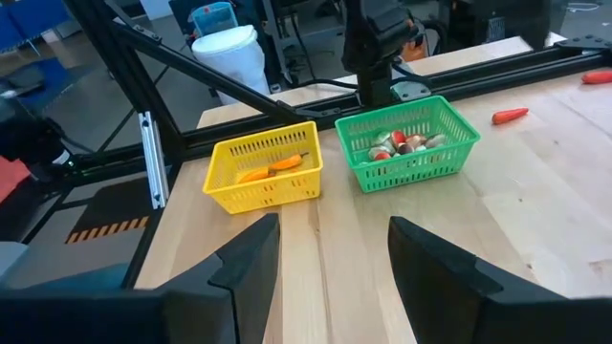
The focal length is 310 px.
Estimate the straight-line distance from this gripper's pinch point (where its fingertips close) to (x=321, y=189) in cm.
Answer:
31.1

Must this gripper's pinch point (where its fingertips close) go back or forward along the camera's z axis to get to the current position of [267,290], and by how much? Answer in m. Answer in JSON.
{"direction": "back", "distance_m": 0.022}

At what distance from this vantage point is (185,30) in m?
2.282

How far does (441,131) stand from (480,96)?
0.142m

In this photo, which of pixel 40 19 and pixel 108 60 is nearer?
pixel 108 60

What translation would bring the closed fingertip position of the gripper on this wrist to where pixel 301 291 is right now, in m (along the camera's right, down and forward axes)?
(-0.017, 0.101, 0.206)

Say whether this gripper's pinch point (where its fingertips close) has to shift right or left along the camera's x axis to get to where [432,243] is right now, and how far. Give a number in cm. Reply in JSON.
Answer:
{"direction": "right", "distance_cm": 2.3}

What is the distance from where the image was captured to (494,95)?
0.495 metres

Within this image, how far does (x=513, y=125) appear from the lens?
1.418 ft

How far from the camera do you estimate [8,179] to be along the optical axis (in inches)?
73.05

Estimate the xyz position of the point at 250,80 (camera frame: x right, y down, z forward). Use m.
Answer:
(-0.400, -0.642, 2.139)

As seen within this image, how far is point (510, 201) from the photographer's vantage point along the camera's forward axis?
340mm

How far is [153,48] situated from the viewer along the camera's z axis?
0.428 m

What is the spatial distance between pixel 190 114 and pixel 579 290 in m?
2.748

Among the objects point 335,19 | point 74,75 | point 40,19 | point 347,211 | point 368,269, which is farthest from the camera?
point 74,75

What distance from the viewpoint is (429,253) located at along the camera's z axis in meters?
0.077

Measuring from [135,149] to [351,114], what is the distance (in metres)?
0.406

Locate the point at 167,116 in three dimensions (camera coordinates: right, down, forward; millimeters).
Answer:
(-228, -94, 503)

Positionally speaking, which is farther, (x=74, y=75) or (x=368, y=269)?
(x=74, y=75)

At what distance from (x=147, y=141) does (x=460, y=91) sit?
50.1 centimetres

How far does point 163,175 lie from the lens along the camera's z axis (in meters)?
0.488

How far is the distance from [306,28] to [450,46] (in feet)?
3.825

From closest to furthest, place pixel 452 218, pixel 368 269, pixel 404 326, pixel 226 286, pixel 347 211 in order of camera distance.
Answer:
pixel 226 286
pixel 404 326
pixel 368 269
pixel 452 218
pixel 347 211

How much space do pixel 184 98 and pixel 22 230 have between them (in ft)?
5.200

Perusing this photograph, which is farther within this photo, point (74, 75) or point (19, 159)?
point (74, 75)

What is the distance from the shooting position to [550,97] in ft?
1.507

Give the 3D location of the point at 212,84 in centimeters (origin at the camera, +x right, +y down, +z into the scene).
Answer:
(-14.3, -13.4, 46.5)
